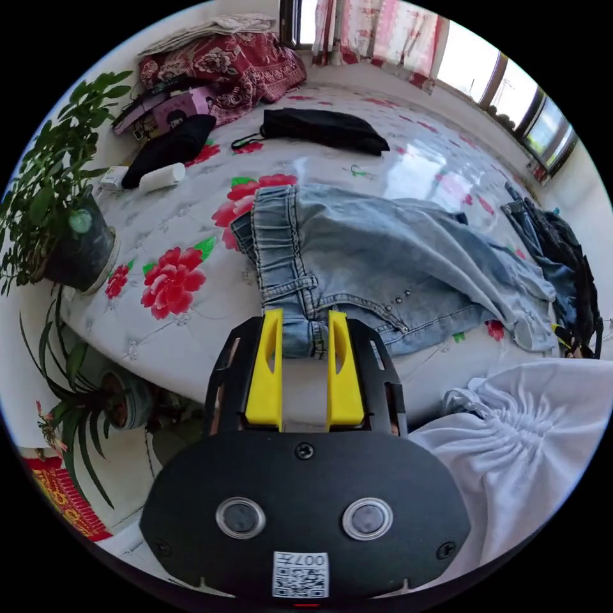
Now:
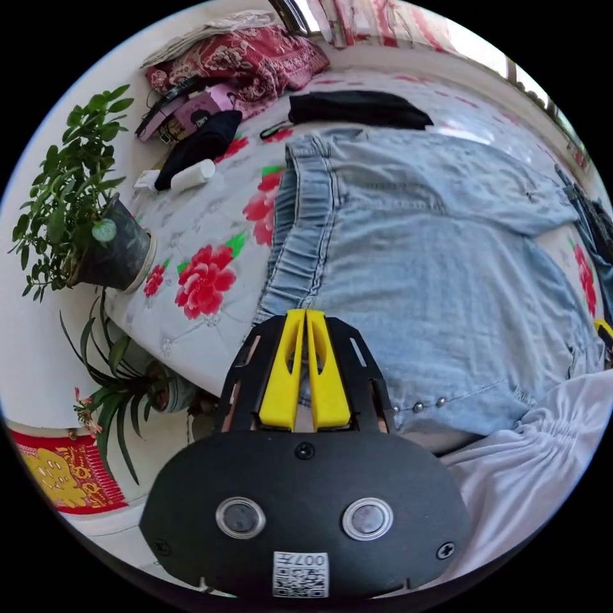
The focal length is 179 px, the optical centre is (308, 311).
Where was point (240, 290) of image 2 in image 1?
[210, 291]
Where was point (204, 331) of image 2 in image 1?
[173, 330]
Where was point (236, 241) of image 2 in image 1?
[205, 245]
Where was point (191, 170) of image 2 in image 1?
[163, 171]
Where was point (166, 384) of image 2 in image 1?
[123, 397]
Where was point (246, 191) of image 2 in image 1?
[215, 198]
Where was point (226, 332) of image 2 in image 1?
[197, 331]
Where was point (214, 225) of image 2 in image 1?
[182, 228]
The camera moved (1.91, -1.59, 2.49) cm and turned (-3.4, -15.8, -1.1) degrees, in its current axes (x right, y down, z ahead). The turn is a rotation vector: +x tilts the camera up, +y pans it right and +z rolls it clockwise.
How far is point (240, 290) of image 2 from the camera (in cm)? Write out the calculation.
Match in image 1: (210, 291)
Lens distortion: too large to triangulate
Estimated depth: about 20.7 cm
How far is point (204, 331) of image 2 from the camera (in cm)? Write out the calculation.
Match in image 1: (173, 330)
Lens distortion: too large to triangulate
Estimated depth: about 20.6 cm
